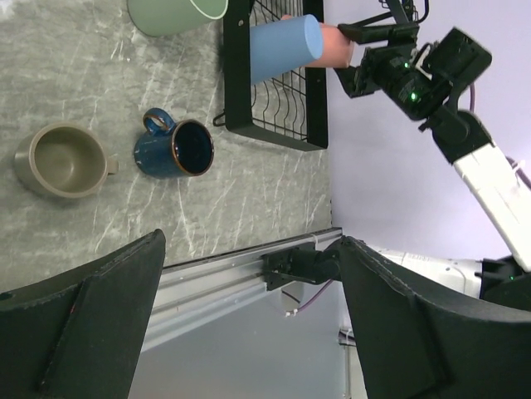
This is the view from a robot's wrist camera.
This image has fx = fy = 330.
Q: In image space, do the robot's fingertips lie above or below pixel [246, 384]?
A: above
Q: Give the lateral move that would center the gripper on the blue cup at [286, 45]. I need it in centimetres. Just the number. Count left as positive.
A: -3.2
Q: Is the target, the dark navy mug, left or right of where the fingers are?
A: left
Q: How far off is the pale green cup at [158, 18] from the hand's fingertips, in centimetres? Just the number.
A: 34.0
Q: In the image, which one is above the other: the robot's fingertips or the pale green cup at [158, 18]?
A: the pale green cup at [158, 18]
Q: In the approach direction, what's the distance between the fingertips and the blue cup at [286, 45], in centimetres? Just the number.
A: 38.2
